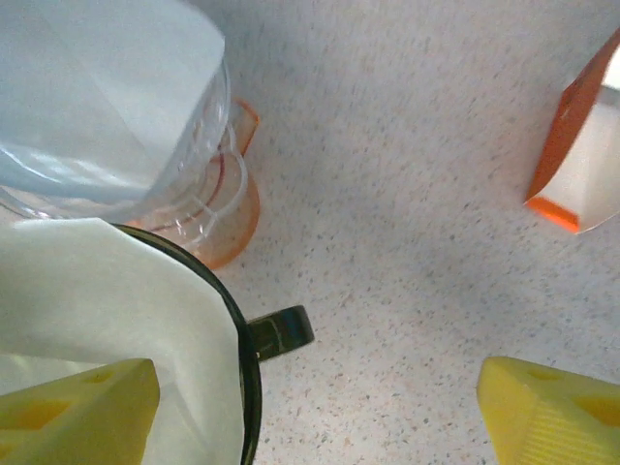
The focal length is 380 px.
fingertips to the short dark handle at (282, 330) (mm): 32
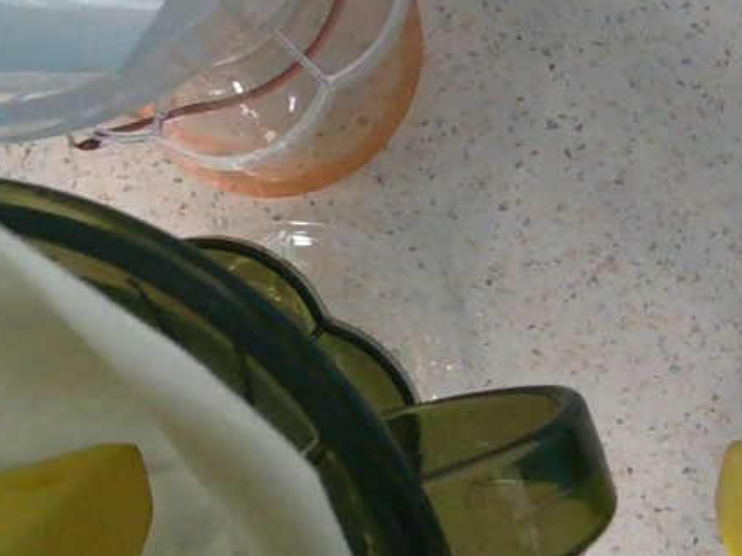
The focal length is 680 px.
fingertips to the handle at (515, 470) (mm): 26
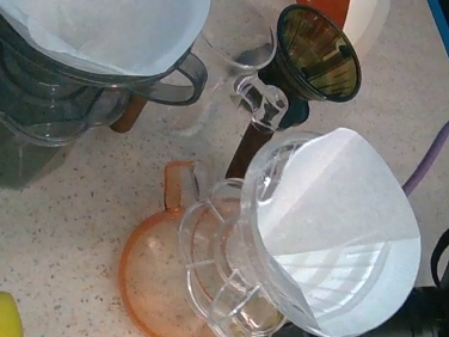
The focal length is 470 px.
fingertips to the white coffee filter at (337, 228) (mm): 142
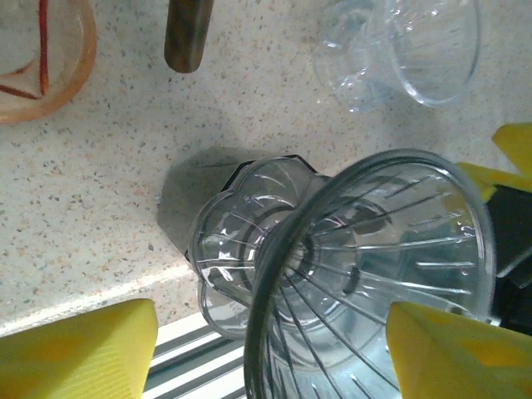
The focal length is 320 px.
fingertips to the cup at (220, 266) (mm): 59
